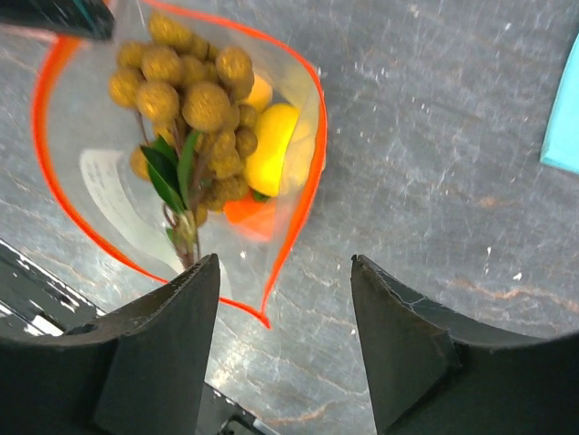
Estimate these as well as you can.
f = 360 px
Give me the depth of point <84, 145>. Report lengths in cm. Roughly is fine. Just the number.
40
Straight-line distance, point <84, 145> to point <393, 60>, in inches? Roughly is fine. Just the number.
14
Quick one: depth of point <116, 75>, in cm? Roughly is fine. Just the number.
19
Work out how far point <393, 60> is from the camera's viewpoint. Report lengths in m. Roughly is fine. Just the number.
0.41
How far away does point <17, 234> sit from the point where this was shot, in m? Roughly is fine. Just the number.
0.41
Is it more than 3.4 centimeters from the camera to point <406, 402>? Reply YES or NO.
YES
